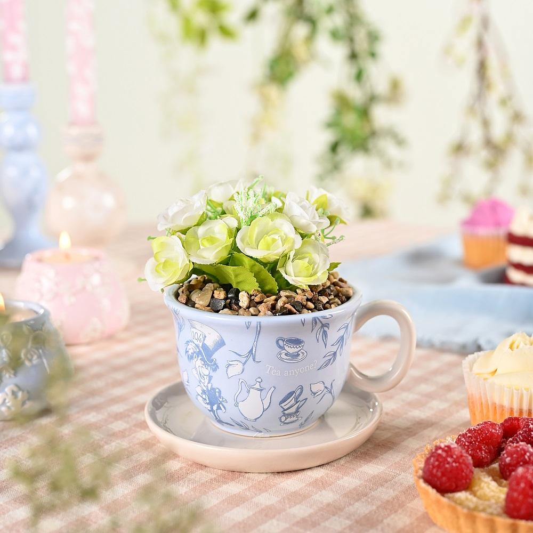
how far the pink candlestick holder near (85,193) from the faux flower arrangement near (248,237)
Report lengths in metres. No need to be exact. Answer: 0.47 metres
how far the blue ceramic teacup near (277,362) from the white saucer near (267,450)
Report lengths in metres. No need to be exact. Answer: 0.05 metres
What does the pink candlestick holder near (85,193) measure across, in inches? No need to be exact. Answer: 3 inches
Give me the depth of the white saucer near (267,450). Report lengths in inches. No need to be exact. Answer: 26 inches
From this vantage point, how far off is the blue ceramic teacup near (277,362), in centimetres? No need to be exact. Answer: 67 centimetres
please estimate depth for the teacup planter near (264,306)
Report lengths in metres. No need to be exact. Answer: 0.67 metres
